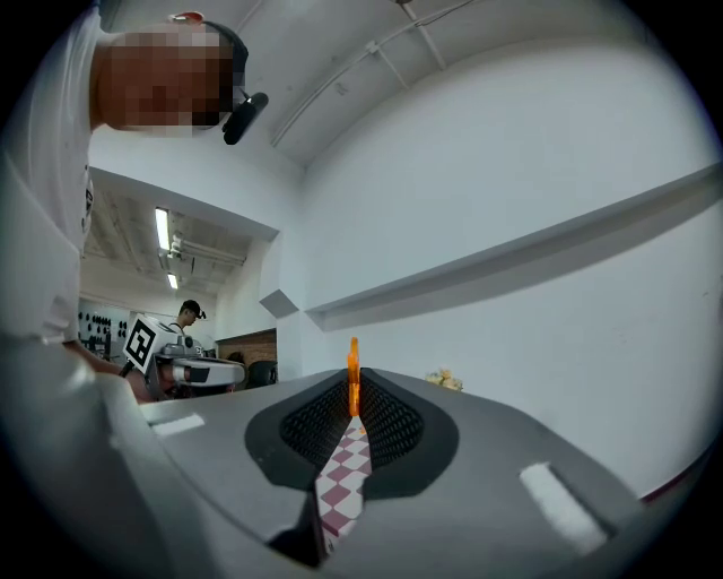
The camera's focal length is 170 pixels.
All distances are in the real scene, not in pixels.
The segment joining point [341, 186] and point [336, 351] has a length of 1.19m.
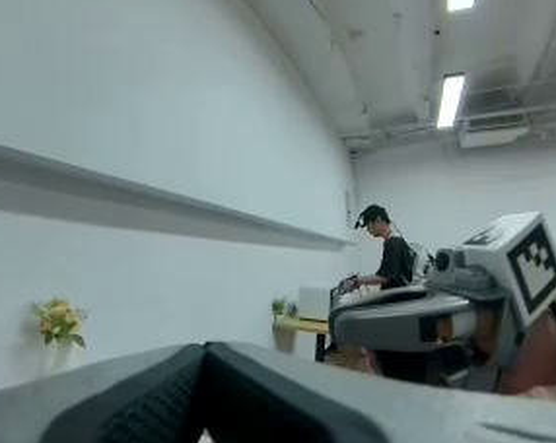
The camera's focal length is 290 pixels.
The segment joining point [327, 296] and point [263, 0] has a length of 2.35m.
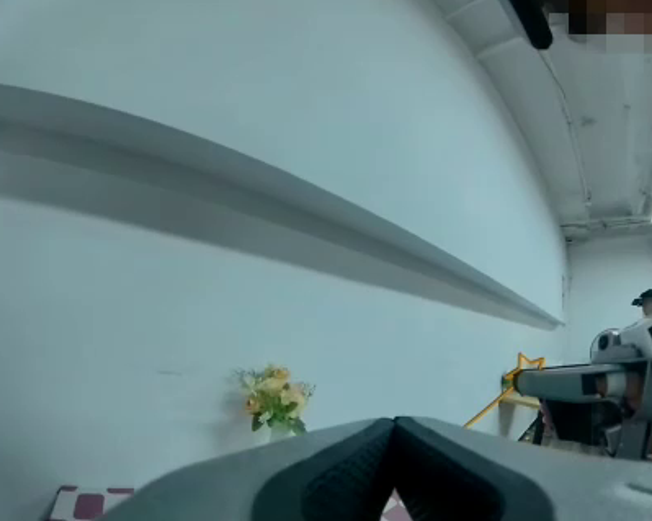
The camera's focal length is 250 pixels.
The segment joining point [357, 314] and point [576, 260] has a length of 4.80m.
